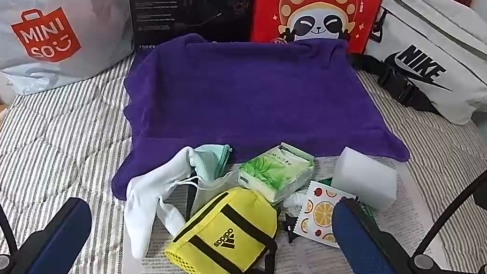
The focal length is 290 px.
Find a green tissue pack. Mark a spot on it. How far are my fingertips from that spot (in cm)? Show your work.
Where the fingertips would meet: at (212, 192), depth ~ 13.1 cm
Green tissue pack: at (275, 170), depth ~ 29.6 cm
Forward = object depth - fingertip depth = 29.6 - 13.1 = 16.5 cm
Right of the fingertips ~ 6.7 cm
Down from the fingertips ~ 2.1 cm
Straight-line distance = sqrt(forward**2 + right**2 + down**2) = sqrt(16.5**2 + 6.7**2 + 2.1**2) = 17.9 cm
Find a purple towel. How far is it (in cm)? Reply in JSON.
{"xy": [250, 97], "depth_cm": 43.0}
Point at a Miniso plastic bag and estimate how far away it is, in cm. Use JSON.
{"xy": [43, 3], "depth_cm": 30.4}
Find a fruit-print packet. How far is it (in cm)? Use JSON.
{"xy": [316, 212], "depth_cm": 28.9}
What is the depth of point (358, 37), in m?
0.48
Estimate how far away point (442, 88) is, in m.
0.39
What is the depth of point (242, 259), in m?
0.25
